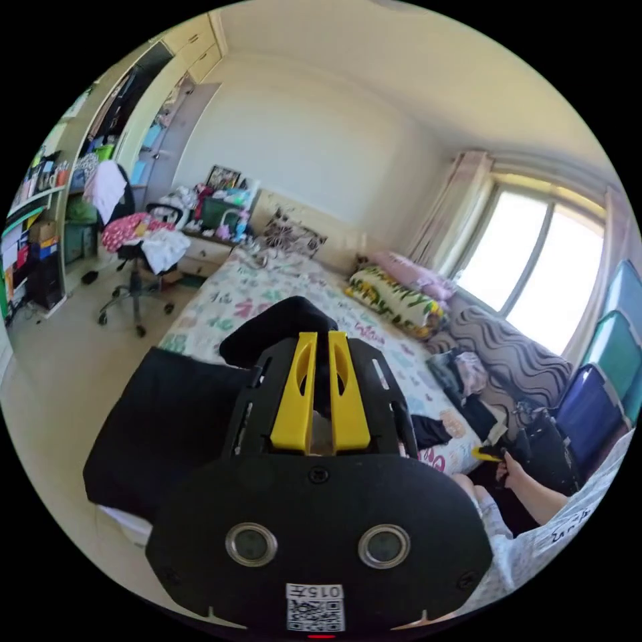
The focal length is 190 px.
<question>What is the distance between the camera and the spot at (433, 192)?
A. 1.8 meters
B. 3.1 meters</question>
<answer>A</answer>
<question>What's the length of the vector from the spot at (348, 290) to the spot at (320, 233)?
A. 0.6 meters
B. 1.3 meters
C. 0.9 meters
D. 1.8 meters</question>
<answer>C</answer>
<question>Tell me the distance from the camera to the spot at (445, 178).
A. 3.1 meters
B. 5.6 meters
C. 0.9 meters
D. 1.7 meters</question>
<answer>D</answer>
